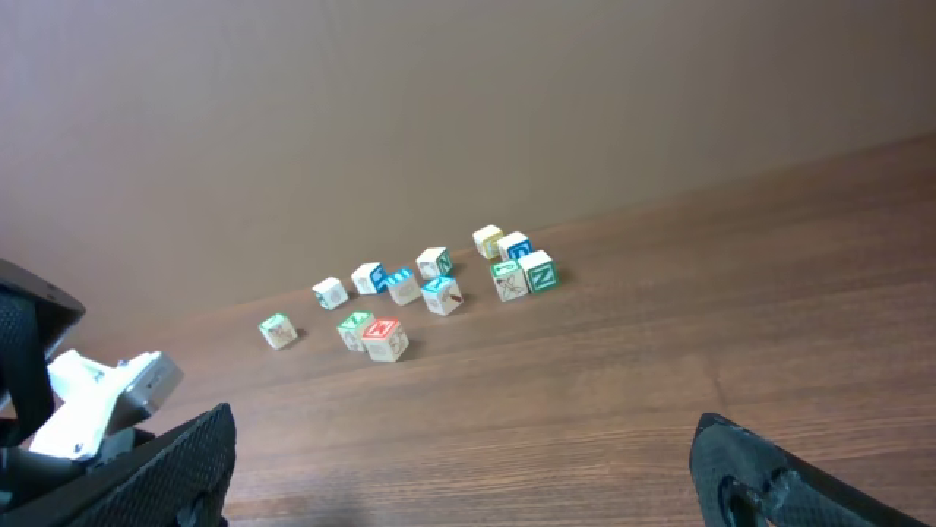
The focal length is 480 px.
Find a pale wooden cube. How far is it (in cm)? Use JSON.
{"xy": [440, 292], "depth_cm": 49.8}
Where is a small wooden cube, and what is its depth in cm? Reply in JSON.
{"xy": [385, 337], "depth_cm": 45.3}
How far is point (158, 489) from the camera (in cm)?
7.2
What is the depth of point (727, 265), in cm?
42.0
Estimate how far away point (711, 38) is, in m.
0.501
